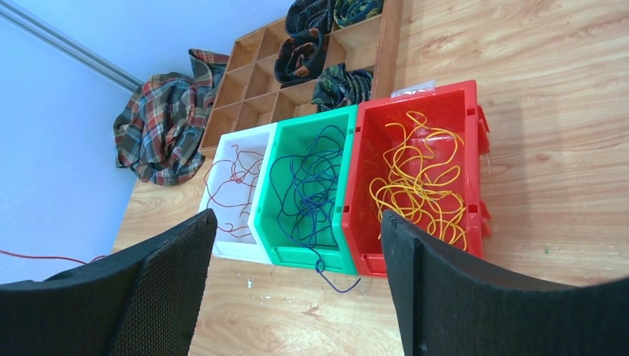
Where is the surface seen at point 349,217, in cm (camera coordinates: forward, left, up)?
(30.9, -3.4, -3.8)

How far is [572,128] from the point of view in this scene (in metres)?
0.298

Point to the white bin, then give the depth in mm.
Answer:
(234, 248), 445 mm

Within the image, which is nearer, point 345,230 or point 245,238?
point 345,230

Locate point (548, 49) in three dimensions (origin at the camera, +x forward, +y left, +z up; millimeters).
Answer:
(338, -249, 137)

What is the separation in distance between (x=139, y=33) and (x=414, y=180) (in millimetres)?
678

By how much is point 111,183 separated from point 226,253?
0.524 meters

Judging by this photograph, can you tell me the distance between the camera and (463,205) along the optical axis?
0.323m

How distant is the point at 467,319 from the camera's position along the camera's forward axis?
6.8 centimetres

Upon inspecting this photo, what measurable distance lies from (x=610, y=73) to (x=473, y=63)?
0.127 metres

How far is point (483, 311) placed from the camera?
62 millimetres

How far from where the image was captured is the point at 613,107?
287 mm

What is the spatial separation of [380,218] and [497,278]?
0.277 meters

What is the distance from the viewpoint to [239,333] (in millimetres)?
434

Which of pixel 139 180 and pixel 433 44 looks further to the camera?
pixel 139 180

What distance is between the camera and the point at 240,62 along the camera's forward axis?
65.8 cm

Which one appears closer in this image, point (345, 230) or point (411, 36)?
point (345, 230)

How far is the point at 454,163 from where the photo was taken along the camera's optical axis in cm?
34.7
